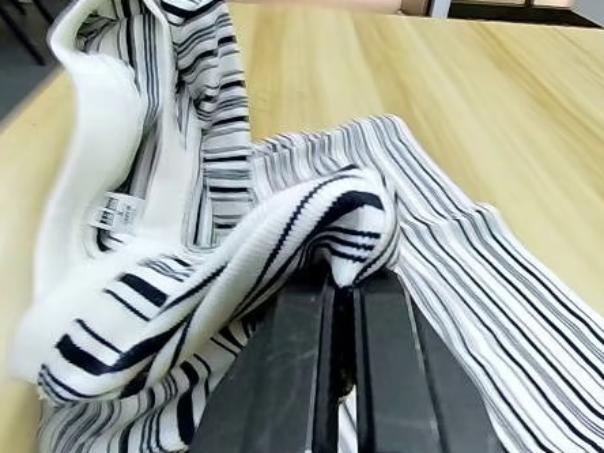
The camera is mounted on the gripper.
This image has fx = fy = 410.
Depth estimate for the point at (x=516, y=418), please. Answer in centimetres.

Somewhere near 16.8cm.

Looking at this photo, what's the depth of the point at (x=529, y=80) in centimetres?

Looks like 47.8cm.

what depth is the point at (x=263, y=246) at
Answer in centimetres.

8.6cm from the camera.

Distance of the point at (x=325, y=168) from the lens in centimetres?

Approximately 31.5cm.

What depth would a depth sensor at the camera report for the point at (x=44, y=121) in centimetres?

Estimated at 36.2cm.

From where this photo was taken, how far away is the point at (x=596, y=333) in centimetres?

The camera is 20.1cm from the point at (x=596, y=333).

